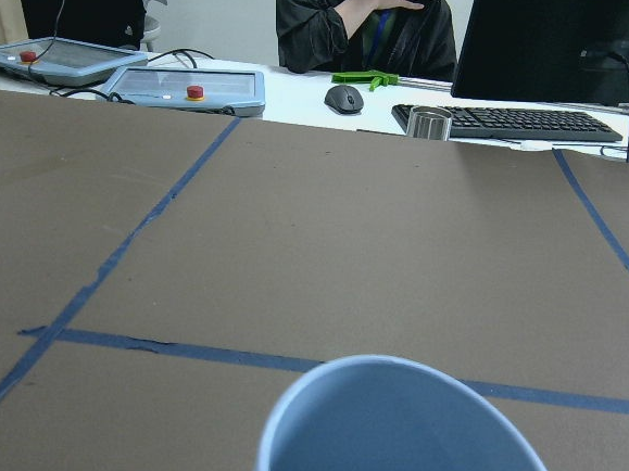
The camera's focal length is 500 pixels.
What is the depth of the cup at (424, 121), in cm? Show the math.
Actual size ≈ 5.4 cm
Edge pixels: (408, 120), (449, 124)
Size in pixels = √((449 - 408)² + (124 - 120)²) = 41 px
Depth = focal length · actual size / size in pixels = 500 · 5.4 / 41 = 65.9 cm
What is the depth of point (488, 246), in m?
0.426
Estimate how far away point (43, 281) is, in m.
0.336
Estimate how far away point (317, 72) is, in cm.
125.9
